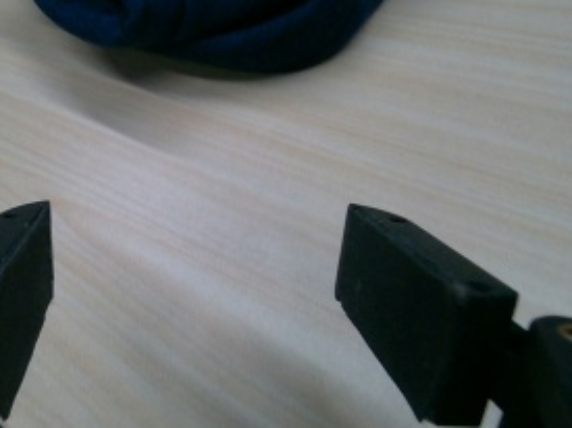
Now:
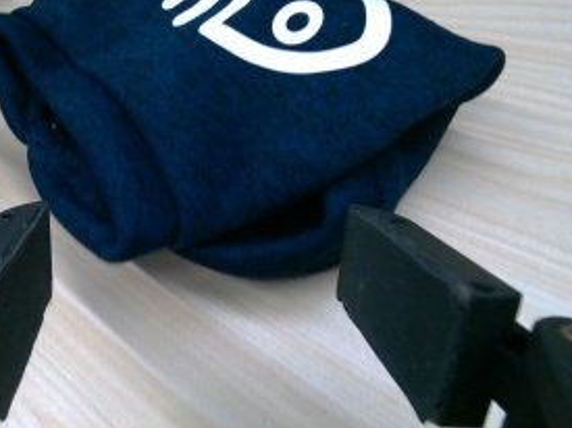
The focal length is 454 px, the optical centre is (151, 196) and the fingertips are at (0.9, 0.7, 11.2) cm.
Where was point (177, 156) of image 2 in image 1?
out of view
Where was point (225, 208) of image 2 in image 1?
out of view
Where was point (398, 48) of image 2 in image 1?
out of view
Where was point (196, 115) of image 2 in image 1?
out of view
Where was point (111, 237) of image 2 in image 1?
[122, 15]
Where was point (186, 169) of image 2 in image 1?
out of view
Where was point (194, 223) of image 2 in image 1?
[197, 3]
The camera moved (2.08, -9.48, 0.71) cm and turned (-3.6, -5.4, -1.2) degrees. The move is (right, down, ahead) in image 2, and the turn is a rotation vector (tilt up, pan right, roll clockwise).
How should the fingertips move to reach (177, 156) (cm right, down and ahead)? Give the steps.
Match in image 1: out of view, so can't triangulate
Depth ≈ 16.7 cm
Right of the camera = (x - centre x) · depth / focal length = (177 - 151) · 16.7 / 454 = 1.0 cm
Down from the camera = (y - centre y) · depth / focal length = (156 - 196) · 16.7 / 454 = -1.5 cm
Offset = (right, down, depth) - fingertips = (1.0, -1.5, 16.7) - (0.9, 0.7, 11.2) = (0.1, -2.2, 5.5) cm
Is that point where the fingertips would close? no
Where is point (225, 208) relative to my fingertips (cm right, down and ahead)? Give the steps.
Match in image 1: out of view, so can't triangulate
Depth ≈ 16.3 cm
Right of the camera = (x - centre x) · depth / focal length = (225 - 151) · 16.3 / 454 = 2.7 cm
Down from the camera = (y - centre y) · depth / focal length = (208 - 196) · 16.3 / 454 = 0.4 cm
Offset = (right, down, depth) - fingertips = (2.7, 0.4, 16.3) - (0.9, 0.7, 11.2) = (1.8, -0.3, 5.1) cm
Is that point where the fingertips would close? no
